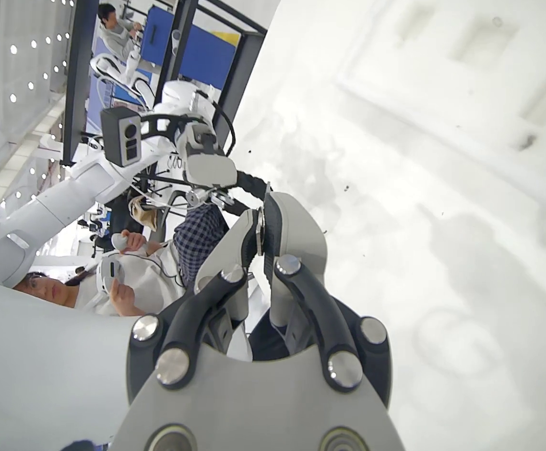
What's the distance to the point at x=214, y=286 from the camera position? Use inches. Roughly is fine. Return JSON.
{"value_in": 3}
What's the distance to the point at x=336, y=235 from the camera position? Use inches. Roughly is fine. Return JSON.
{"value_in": 15}
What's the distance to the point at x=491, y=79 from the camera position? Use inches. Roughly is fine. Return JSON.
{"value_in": 8}
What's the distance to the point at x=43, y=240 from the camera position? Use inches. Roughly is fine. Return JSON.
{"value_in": 19}
